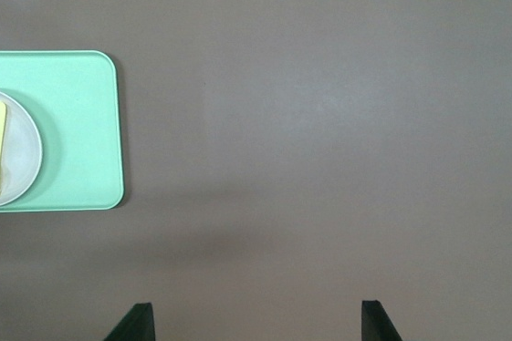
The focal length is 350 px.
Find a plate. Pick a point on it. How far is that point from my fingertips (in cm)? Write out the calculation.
Where the fingertips would meet: at (258, 306), depth ≈ 16.4 cm
Plate: at (20, 155), depth ≈ 59.3 cm
Ahead = object depth - fingertip depth = 59.3 - 16.4 = 42.9 cm
Right of the fingertips ≈ -43.2 cm
Down from the fingertips ≈ -9.9 cm
Total distance = sqrt(ahead^2 + right^2 + down^2) = sqrt(42.9^2 + (-43.2)^2 + (-9.9)^2) = 61.7 cm
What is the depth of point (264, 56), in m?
0.597
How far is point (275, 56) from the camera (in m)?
0.597
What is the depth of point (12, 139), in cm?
58.9
